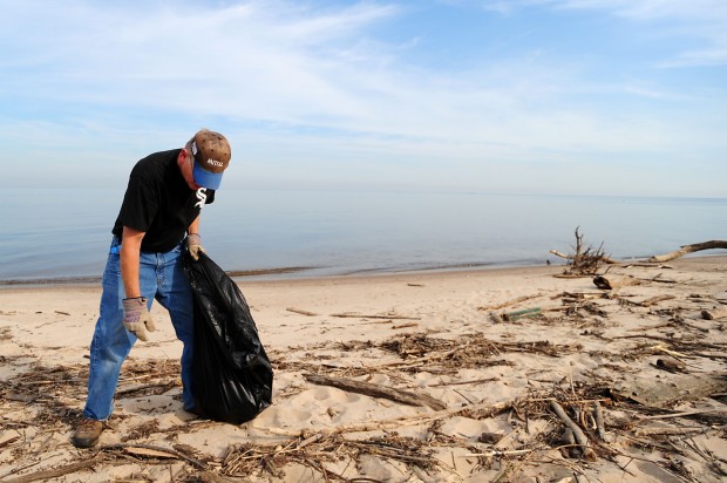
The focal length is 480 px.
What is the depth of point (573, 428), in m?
2.828
